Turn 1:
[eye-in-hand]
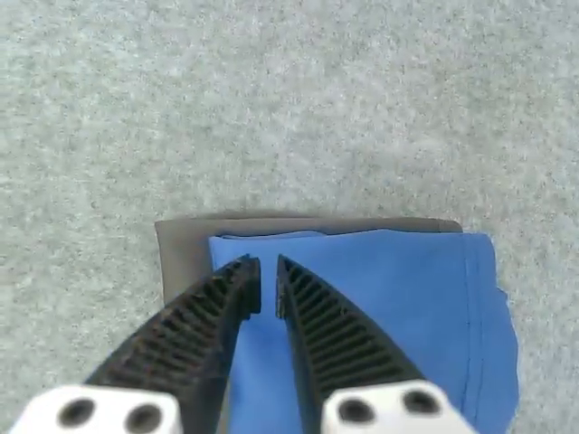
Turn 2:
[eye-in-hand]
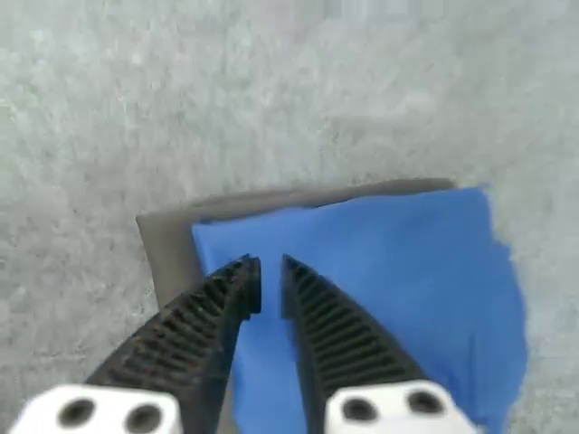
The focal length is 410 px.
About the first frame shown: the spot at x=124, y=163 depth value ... 23.5 centimetres
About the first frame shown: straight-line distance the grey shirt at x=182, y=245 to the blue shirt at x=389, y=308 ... 11.6 centimetres
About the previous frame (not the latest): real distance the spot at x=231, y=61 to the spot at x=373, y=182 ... 11.5 centimetres
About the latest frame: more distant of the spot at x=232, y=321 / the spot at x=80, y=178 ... The spot at x=80, y=178
